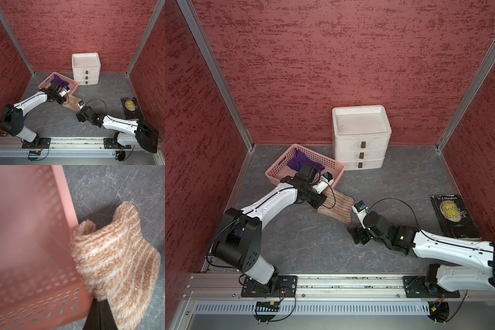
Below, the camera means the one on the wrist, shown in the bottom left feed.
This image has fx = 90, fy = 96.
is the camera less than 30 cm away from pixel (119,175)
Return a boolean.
True
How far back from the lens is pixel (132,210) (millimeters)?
153 mm.
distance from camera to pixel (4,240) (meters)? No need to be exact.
0.19 m.
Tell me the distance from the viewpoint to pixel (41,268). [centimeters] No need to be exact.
19 cm.
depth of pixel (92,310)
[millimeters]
71 mm.
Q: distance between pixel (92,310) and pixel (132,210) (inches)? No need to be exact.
6 in.
